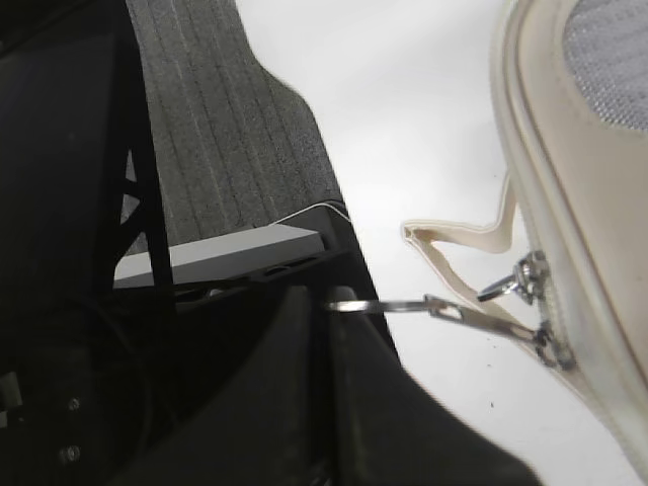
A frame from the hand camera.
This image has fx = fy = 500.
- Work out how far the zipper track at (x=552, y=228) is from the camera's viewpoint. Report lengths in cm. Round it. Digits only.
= 14
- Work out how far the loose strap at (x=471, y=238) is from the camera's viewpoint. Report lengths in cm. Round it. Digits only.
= 25
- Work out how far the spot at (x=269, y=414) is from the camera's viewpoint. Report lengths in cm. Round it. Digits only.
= 7
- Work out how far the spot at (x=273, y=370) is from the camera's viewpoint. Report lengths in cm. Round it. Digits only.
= 8
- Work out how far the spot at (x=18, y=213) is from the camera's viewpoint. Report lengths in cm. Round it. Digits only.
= 38
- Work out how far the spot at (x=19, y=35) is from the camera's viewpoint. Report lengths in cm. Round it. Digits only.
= 40
